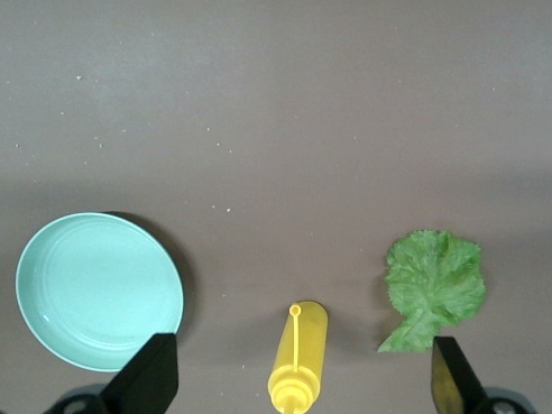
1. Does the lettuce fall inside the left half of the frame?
No.
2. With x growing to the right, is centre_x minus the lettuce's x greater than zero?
No.
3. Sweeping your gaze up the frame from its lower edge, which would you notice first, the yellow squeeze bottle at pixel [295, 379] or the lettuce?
The yellow squeeze bottle.
